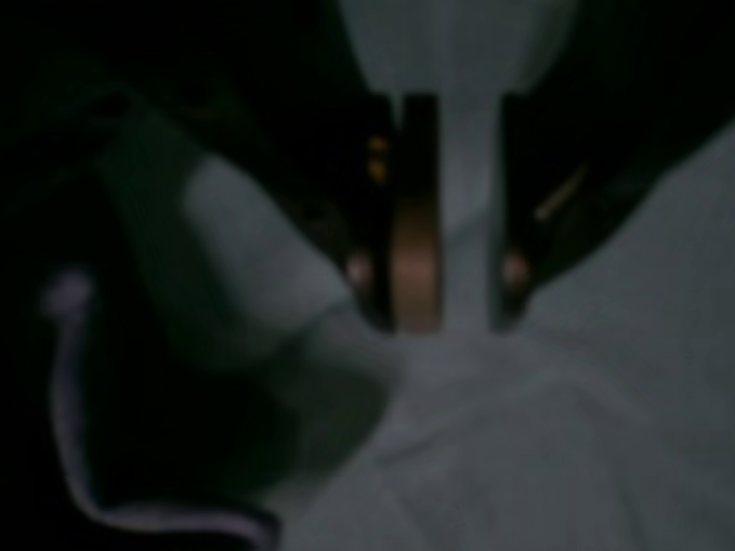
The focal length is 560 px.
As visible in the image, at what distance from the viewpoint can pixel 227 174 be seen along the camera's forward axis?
0.157 m

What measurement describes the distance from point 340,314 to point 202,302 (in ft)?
0.112

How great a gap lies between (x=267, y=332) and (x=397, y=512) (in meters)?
0.056

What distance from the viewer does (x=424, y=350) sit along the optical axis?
0.149 meters

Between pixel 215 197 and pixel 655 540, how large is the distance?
14.3 cm

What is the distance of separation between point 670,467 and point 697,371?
26mm

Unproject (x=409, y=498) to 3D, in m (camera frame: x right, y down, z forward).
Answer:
(0.011, 0.056, 0.146)

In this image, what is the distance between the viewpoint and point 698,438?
0.142 m

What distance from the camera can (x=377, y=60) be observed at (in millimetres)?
157

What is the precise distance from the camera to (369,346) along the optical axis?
150 millimetres

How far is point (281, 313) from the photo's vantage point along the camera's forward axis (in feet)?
0.500

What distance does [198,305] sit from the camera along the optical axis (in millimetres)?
154

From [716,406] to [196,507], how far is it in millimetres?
131

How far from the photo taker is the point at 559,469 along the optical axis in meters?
0.144

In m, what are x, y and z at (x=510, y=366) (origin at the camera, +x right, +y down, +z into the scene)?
(0.038, 0.025, 0.147)

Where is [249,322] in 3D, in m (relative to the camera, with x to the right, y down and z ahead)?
(-0.030, 0.012, 0.153)

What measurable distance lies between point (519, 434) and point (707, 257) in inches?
2.84

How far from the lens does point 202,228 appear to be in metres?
0.156
